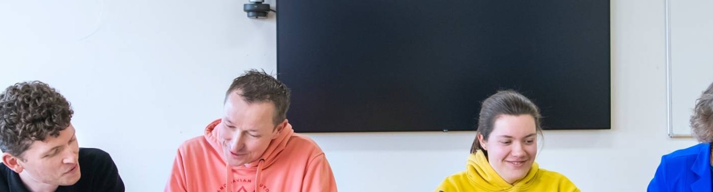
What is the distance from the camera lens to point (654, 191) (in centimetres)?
214

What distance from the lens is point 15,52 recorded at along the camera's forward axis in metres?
3.77

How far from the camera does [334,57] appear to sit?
3717 millimetres

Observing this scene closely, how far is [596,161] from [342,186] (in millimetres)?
1344

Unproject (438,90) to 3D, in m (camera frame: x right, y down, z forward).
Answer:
(0.42, -0.03, 3.73)

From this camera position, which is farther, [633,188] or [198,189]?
[633,188]

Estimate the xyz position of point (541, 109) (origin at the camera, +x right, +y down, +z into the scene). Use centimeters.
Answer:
(95, 7, 376)

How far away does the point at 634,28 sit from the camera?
3814mm

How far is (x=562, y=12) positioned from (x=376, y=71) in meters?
1.00

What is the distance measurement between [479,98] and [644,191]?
104cm

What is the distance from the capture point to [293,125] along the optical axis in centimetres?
374

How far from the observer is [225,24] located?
3.77m

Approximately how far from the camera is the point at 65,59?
377cm

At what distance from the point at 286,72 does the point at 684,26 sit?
81.9 inches

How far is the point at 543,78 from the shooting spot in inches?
148

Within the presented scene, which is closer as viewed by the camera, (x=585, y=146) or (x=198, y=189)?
(x=198, y=189)

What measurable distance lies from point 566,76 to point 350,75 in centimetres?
111

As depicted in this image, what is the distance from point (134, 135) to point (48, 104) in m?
2.07

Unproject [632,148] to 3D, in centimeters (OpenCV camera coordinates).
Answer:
(147, 28, 384)

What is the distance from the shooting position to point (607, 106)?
12.4 ft

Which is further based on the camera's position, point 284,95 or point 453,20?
point 453,20
